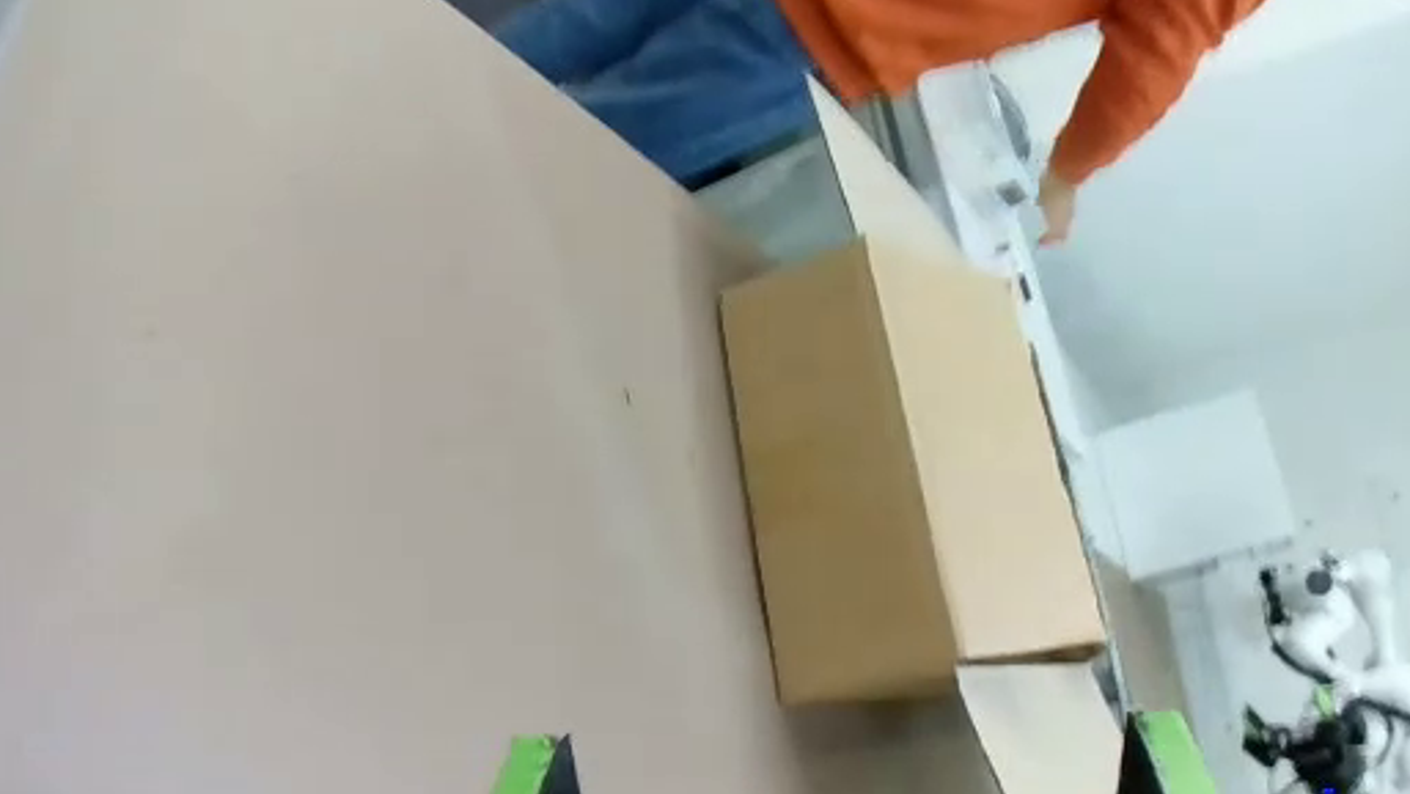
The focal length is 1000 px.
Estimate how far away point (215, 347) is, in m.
0.279
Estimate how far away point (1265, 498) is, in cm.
211.2
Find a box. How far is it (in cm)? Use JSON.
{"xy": [913, 515], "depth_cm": 50.0}
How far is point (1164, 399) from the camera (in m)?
3.238
